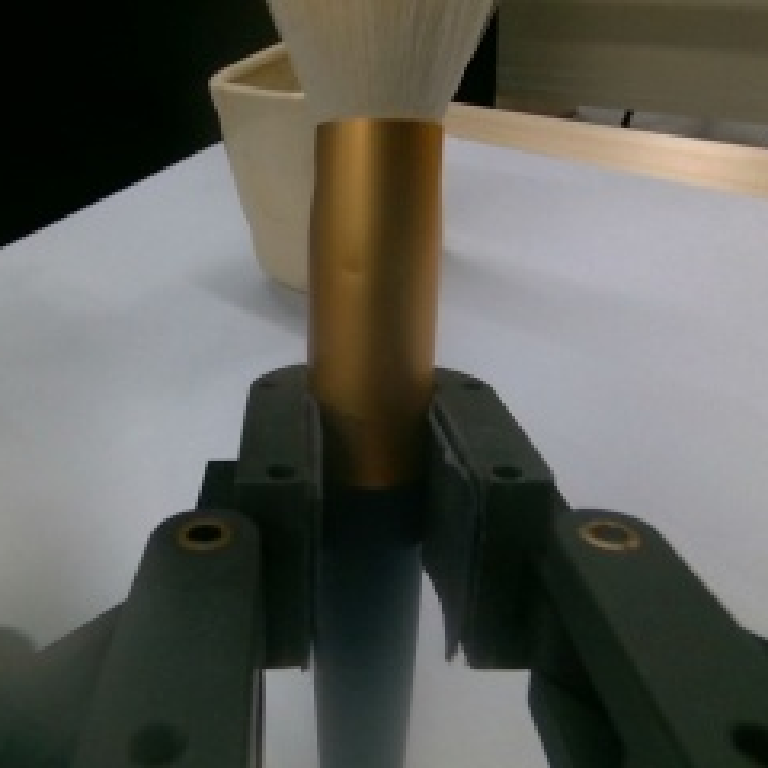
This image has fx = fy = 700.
Operator: Estimate how far from the lens the makeup brush at (382,52) is. Round it. Tell me briefly.
Robot: I'd estimate 7 cm.
Operator: 3 cm of clearance, enough for the gold ferrule? Write 1 for yes and 0 for no.
Robot: 1
Operator: which of the gold ferrule and the cream ceramic cup does the camera see from farther away
Tell me briefly.
Robot: Looks like the cream ceramic cup.
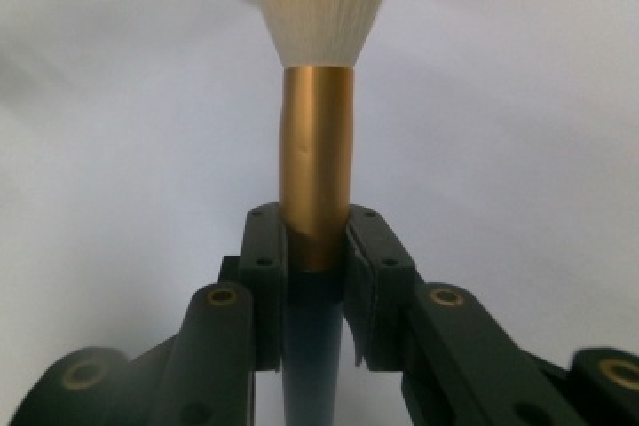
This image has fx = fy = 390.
Operator: Estimate how far from the lens the gold ferrule is. Round it. Tell me briefly.
Robot: I'd estimate 7 cm.
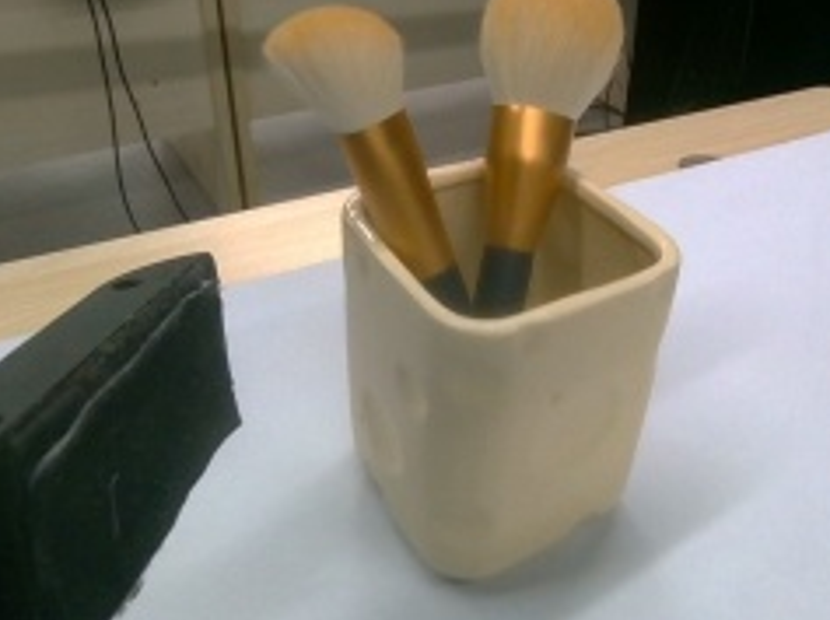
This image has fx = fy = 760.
Operator: Estimate how far from the lens the brush at (337,47) is. Round it. Tell me briefly.
Robot: I'd estimate 19 cm.
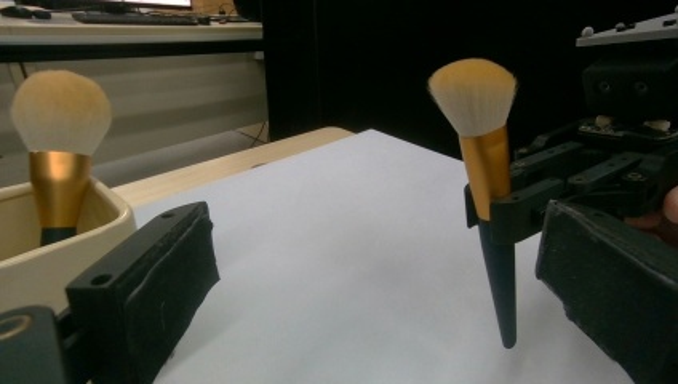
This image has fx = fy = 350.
Operator: Estimate how far from the lens the gold ferrule at (59,168) is. Round it. Tell me briefly.
Robot: I'd estimate 21 cm.
